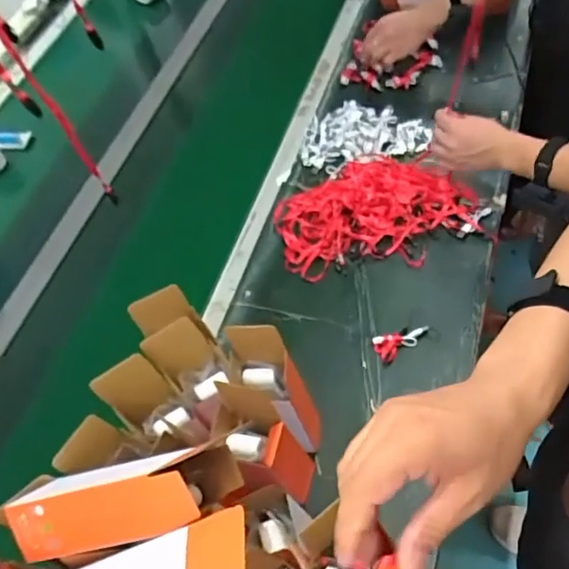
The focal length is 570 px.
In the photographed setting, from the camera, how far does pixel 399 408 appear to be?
0.324 meters

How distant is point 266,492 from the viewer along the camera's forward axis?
582 mm

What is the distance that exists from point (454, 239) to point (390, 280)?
0.137 meters

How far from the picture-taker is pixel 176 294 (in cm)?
70.2

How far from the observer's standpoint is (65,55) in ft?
5.167

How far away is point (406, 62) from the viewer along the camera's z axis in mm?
1159

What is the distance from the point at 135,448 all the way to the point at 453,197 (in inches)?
24.11

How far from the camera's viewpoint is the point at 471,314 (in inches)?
33.15

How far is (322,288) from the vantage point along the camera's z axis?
37.72 inches

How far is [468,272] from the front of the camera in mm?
879

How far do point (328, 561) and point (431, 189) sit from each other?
0.722 meters

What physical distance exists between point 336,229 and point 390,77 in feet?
1.328

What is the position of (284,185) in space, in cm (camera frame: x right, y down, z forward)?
(1.2, -18.0, 110.8)

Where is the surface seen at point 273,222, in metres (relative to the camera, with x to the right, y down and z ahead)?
(-0.007, -0.104, 1.032)

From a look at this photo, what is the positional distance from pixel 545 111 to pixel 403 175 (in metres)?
0.562

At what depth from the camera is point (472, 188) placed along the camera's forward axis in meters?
0.930

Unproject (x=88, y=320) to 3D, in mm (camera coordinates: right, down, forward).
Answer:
(-504, 109, 1679)
